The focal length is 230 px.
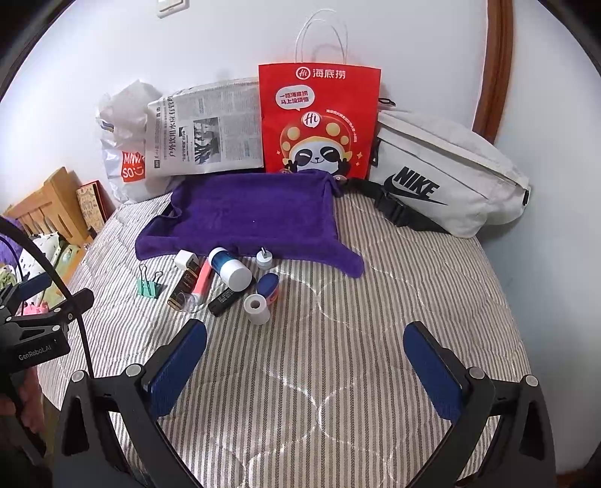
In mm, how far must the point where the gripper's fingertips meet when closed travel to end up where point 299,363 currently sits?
150

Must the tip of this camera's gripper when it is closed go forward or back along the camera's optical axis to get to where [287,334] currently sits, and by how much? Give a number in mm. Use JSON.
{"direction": "forward", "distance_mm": 148}

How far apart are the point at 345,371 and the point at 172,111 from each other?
0.580 metres

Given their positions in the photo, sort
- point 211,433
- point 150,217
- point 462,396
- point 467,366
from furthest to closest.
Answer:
point 150,217 > point 467,366 > point 211,433 > point 462,396

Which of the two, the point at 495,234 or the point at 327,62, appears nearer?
the point at 327,62

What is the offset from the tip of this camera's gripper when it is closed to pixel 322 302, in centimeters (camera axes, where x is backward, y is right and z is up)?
(-17.9, 2.2, -2.8)

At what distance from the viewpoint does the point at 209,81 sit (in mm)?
400

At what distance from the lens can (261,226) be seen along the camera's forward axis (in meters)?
0.405

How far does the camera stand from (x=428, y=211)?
1.329ft

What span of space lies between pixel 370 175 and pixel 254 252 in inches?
12.32

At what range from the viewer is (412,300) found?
0.308 metres

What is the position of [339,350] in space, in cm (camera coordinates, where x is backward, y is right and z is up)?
(-26.2, 4.1, -11.6)

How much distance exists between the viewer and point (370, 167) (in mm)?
475

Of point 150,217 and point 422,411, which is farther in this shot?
point 150,217

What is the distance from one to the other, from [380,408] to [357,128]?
46.7 centimetres

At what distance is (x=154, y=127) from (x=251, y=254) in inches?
14.77

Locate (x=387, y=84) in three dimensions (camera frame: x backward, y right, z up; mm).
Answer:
(-408, 193, 399)

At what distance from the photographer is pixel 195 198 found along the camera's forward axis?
469 millimetres

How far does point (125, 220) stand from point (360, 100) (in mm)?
596

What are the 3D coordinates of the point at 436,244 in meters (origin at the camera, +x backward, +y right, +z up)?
(-0.389, 0.248, 0.020)

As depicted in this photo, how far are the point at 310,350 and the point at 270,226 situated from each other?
0.230m

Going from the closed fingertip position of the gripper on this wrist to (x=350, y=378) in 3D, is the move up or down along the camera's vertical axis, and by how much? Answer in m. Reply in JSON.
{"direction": "down", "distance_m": 0.105}

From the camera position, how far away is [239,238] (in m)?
0.336

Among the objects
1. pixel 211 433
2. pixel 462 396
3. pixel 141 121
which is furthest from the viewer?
pixel 141 121

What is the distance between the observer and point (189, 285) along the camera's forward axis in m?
0.314

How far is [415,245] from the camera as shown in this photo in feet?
1.263
